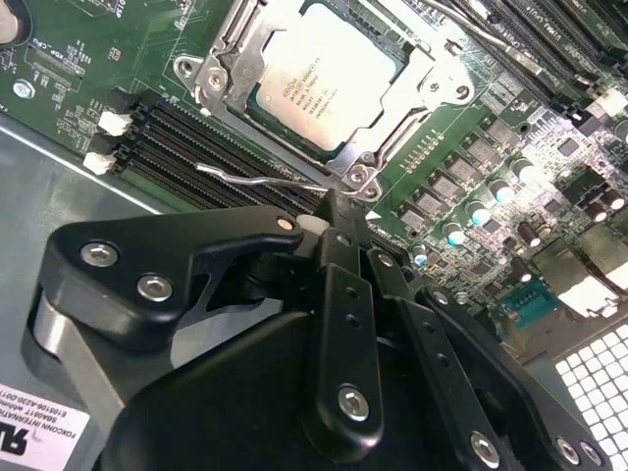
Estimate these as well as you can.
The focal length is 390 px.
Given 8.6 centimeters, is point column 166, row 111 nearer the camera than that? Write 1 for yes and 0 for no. 0
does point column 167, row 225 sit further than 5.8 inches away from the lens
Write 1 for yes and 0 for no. 0
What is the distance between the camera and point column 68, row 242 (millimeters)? 70 millimeters.
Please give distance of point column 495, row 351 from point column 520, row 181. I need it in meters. 0.092 meters.
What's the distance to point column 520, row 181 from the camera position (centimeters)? 16.5 centimeters.
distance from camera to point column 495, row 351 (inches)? 4.0 inches.
